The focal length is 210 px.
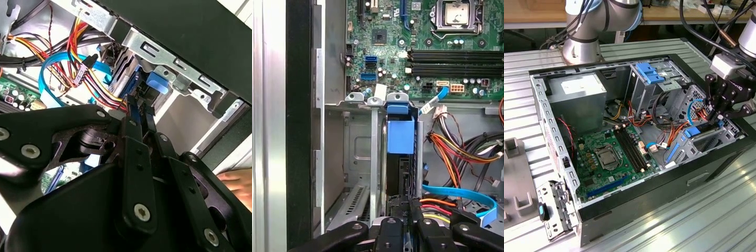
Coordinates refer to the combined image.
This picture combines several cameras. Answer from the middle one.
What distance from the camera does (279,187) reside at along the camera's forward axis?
1.137 ft

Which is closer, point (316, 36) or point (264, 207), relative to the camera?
point (316, 36)

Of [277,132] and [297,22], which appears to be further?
[277,132]

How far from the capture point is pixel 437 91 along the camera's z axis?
29.9 centimetres

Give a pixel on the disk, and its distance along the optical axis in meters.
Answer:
(400, 136), 0.166 meters

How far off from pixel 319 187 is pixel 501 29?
31.9cm

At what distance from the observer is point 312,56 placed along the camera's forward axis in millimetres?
156

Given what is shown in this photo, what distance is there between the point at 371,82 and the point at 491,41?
0.185 metres

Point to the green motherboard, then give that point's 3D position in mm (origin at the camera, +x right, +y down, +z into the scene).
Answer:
(393, 32), at (23, -138, 305)

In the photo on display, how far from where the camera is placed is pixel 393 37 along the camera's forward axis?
305mm

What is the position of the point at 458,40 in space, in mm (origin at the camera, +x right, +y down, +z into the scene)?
(117, -125, 295)

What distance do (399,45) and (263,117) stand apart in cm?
24.6

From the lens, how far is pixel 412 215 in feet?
0.412

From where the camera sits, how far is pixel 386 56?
307mm

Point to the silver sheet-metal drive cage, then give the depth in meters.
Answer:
(373,158), 0.173 meters

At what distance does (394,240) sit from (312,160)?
9.2 cm

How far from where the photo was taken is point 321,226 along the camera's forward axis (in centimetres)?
16.5

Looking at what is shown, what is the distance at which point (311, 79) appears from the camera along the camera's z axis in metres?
0.156

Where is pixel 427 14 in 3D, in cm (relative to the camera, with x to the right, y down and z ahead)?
(7.2, -16.3, 29.9)

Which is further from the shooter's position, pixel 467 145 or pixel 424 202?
pixel 467 145

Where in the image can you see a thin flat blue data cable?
[456,194]
